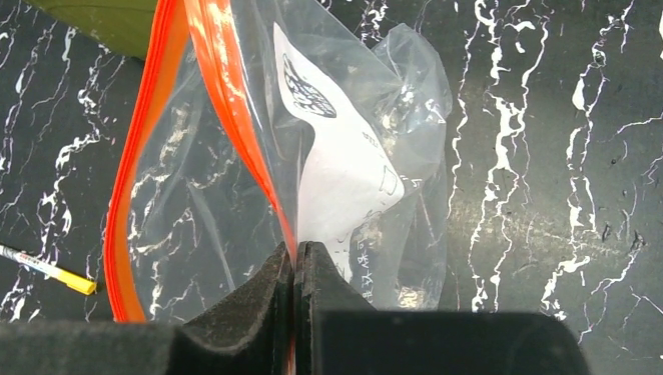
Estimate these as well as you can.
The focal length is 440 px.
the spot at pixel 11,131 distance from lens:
505 millimeters
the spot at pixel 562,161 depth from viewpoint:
354 millimeters
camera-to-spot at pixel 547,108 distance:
365 millimeters
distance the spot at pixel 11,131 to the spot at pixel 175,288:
297 millimeters
